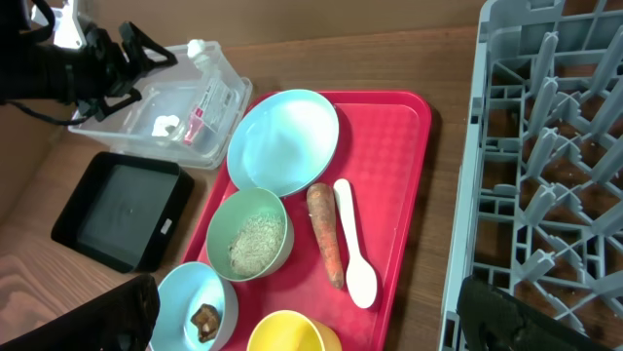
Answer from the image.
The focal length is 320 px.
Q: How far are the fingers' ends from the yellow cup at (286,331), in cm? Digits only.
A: 24.8
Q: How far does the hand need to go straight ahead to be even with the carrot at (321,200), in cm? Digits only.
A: 26.6
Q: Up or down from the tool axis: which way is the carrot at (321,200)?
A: down
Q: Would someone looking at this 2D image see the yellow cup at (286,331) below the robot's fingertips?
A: yes
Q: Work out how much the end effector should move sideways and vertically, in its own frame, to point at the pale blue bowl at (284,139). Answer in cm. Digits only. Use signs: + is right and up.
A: (-3.9, -8.3)
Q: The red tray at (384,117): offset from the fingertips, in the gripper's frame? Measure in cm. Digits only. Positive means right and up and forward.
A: (10.2, -3.8, 35.8)
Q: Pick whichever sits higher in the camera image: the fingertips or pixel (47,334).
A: the fingertips
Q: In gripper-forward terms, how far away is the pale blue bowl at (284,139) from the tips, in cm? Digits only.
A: 39.5
